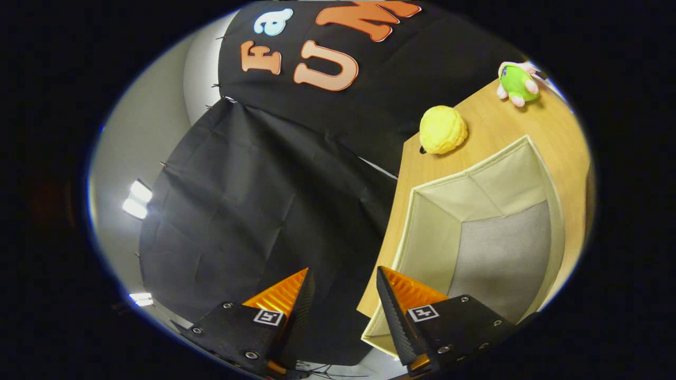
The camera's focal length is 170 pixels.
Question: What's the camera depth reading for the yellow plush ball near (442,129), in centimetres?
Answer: 36.7

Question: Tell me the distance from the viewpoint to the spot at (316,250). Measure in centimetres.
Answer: 82.5

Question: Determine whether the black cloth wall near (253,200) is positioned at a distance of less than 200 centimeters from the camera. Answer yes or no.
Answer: yes

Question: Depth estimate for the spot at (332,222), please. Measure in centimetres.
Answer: 87.7

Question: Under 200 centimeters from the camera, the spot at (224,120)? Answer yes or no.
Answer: yes

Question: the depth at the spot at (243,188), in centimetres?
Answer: 81.5

